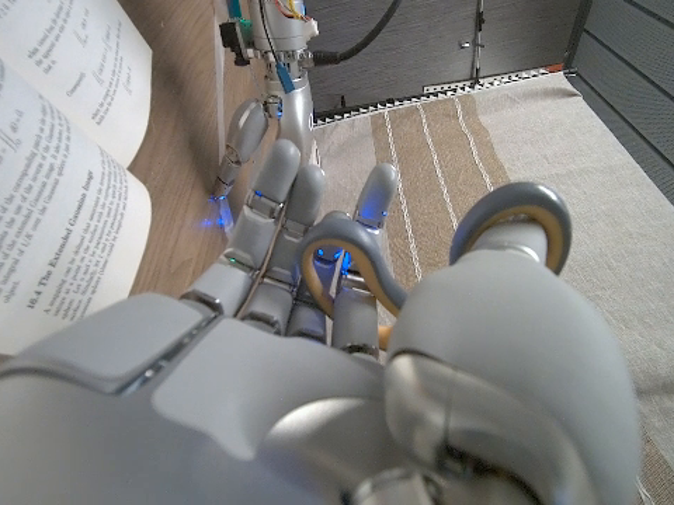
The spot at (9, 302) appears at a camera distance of 148 millimetres.
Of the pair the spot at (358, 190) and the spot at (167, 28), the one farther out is the spot at (358, 190).
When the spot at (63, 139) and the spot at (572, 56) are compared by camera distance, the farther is the spot at (572, 56).
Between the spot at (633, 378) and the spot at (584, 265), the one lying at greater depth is the spot at (584, 265).
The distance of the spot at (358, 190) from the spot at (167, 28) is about 555 millimetres.
